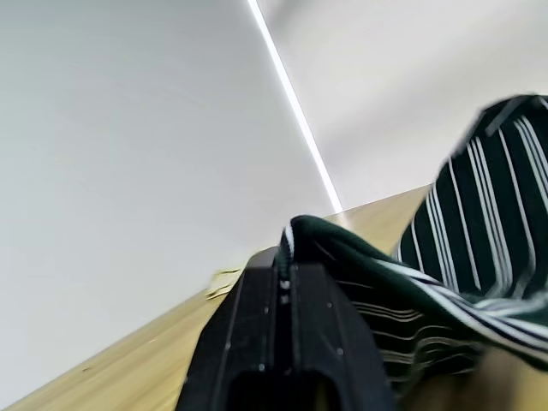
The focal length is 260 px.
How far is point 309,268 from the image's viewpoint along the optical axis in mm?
77

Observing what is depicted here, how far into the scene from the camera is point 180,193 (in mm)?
770

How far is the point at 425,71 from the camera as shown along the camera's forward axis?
0.787 metres

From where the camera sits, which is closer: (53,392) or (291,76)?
(53,392)

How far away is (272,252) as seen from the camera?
0.084m

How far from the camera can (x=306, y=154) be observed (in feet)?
3.735

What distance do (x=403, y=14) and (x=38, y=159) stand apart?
1.045 m

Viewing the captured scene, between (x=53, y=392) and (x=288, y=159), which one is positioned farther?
(x=288, y=159)

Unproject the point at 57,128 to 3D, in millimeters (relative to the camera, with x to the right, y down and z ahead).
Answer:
(-511, -215, 596)

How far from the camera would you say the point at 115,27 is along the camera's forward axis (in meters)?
0.715

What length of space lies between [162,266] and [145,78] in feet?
1.784

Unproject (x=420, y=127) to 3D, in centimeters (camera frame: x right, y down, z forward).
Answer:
(46.0, -30.9, 84.6)

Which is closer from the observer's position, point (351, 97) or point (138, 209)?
point (138, 209)

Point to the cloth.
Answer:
[360, 258]

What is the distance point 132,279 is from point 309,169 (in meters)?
0.793

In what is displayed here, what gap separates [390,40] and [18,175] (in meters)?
1.054

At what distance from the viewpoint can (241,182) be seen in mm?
918

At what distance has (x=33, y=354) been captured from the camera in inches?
20.68
